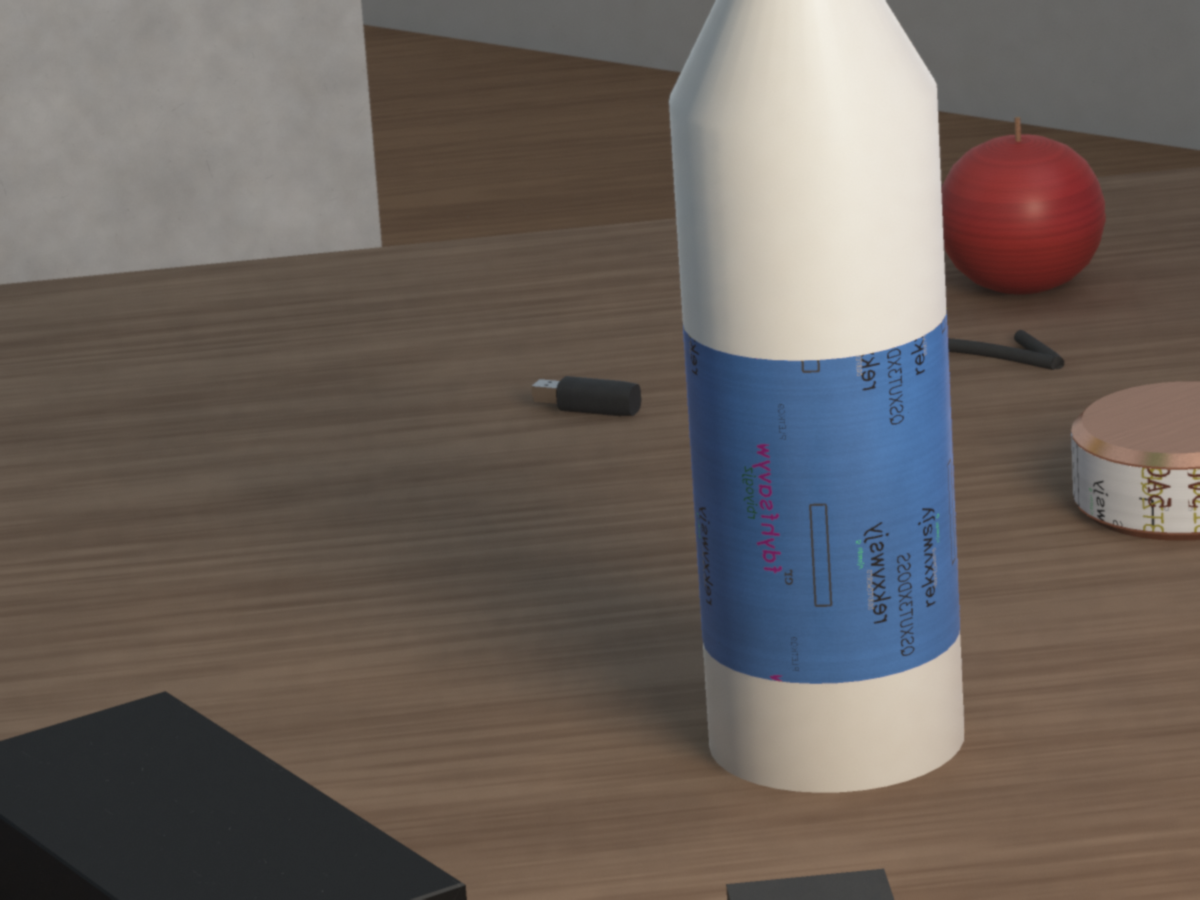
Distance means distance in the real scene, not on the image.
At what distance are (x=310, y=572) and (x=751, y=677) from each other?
27.4 centimetres

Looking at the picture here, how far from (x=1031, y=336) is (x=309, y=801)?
57.9 centimetres

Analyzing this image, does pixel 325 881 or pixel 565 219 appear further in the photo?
pixel 565 219

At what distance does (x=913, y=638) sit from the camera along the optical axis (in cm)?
171.0

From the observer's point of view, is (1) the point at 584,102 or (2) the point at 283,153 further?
(1) the point at 584,102

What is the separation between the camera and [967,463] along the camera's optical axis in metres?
1.998

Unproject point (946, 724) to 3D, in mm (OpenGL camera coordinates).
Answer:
(118, -93, -1733)

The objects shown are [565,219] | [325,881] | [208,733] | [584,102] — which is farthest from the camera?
[584,102]

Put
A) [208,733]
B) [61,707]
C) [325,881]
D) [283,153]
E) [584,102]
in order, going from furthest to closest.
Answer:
1. [584,102]
2. [283,153]
3. [61,707]
4. [208,733]
5. [325,881]

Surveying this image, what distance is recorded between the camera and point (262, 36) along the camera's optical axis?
10.932ft

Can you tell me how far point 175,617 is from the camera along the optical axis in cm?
190.3

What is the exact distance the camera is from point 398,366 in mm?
2145

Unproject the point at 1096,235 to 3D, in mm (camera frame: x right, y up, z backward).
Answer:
(210, 91, -2161)

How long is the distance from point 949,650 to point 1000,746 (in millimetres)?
43

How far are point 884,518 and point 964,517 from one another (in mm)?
259

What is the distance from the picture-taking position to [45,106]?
333.2 centimetres

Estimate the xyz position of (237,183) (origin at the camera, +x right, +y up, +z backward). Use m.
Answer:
(-0.239, 0.175, -3.365)

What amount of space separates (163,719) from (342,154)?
5.559ft

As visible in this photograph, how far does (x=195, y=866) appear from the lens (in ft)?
5.208

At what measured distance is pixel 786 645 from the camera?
1704mm

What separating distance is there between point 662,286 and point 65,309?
263mm

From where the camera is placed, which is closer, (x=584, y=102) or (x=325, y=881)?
(x=325, y=881)

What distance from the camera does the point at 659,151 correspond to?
16.744ft
